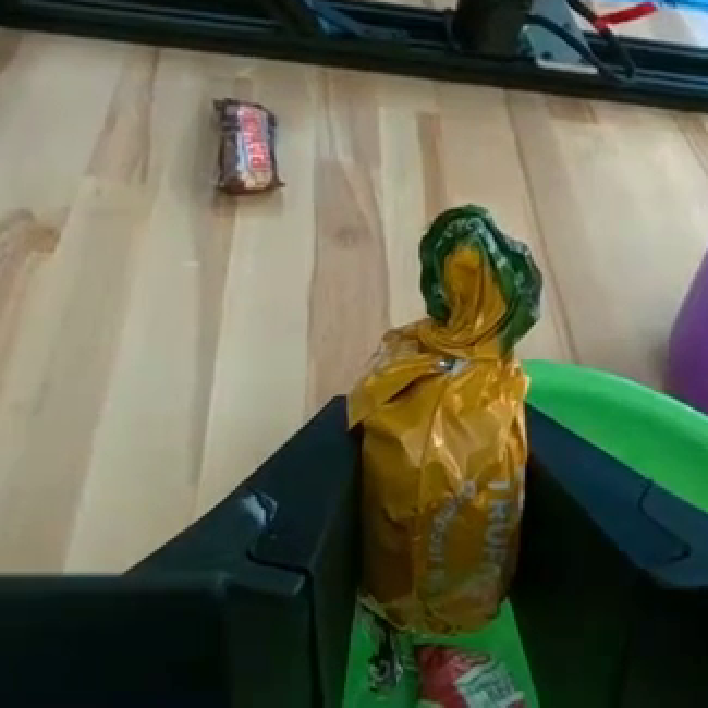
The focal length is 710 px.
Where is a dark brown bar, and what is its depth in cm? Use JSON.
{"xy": [247, 142], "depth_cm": 42.1}
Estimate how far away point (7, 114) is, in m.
0.434
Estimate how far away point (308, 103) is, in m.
0.492
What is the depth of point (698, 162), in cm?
52.0
